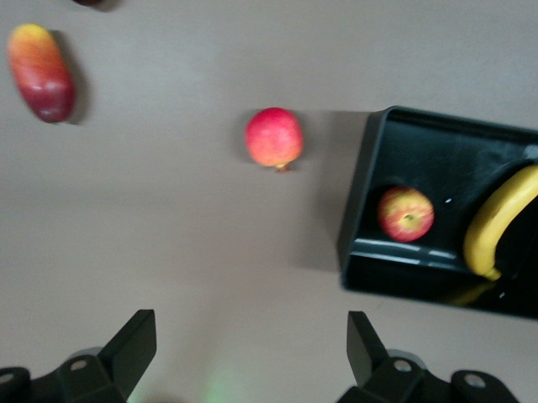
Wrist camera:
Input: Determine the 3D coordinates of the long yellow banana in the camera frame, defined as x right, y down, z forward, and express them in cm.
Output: (33.2, -0.5, 45.5)
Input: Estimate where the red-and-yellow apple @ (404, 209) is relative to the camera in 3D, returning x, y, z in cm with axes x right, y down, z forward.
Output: (17.7, 0.6, 43.2)
